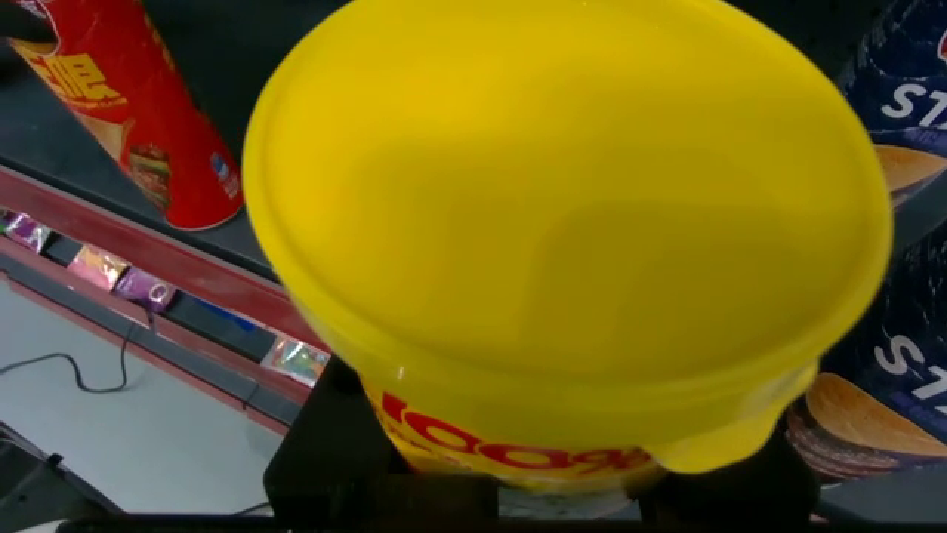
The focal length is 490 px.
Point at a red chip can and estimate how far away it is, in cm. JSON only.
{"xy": [104, 67], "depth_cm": 25.4}
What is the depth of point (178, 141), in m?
0.307
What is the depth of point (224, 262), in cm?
35.2
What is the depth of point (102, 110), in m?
0.271
